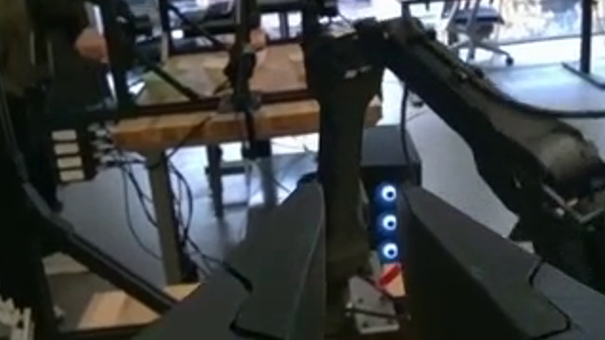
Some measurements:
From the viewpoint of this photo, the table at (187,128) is 175.8 cm away.
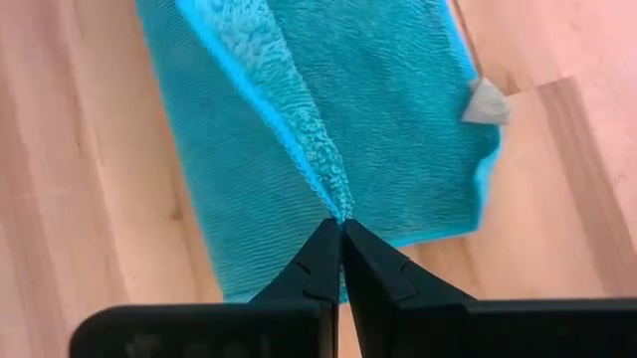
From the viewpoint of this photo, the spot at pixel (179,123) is 18.4 cm away.
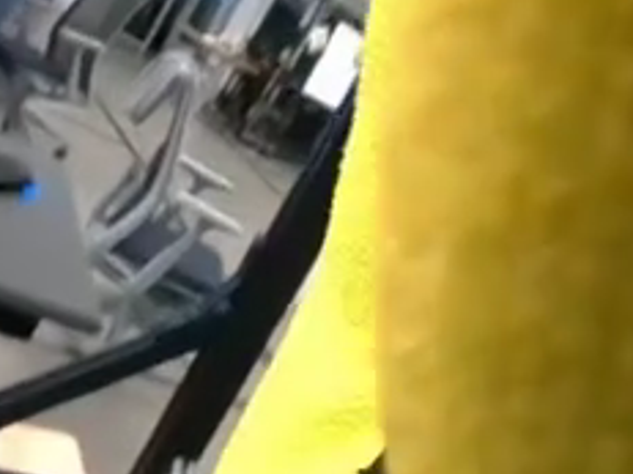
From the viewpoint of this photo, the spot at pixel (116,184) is 301.8 cm away.
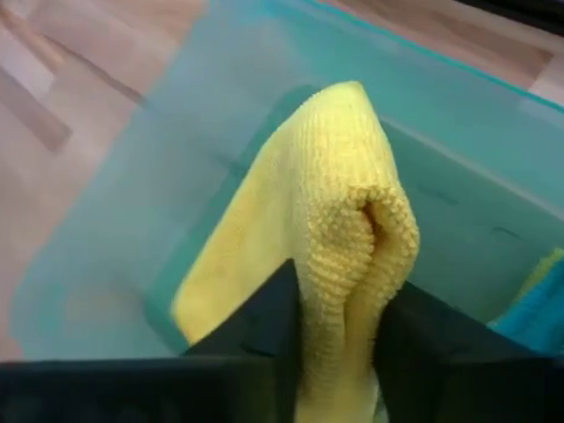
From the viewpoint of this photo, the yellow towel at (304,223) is 8.0 cm away.
